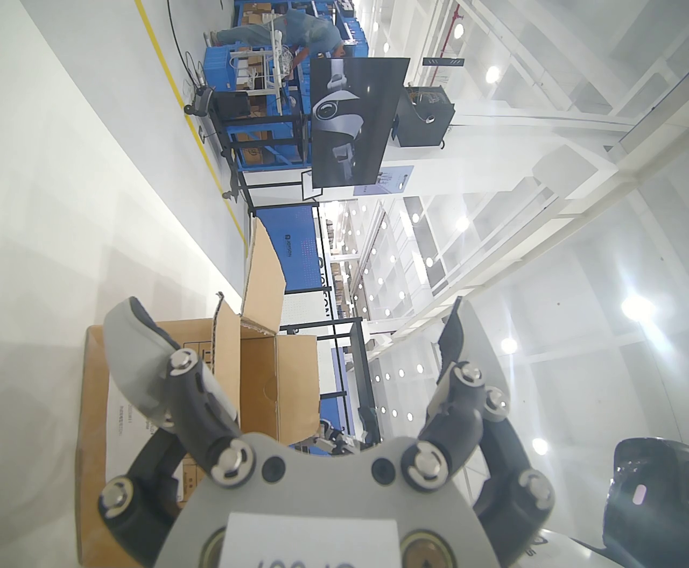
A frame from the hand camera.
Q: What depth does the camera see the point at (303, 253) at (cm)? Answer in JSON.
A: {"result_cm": 368.2}
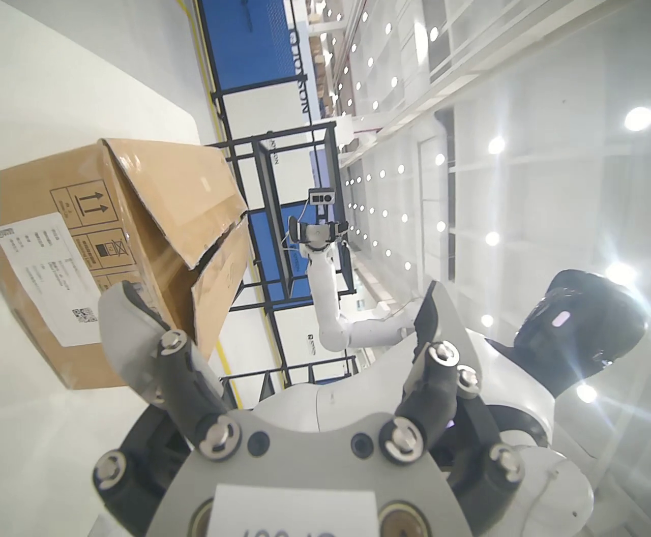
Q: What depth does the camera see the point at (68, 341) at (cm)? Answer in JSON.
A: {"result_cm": 23.1}
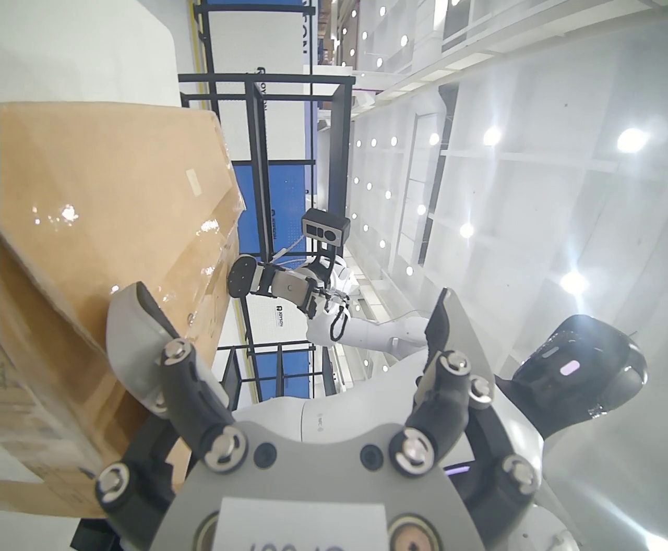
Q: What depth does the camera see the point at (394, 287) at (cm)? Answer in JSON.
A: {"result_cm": 635.3}
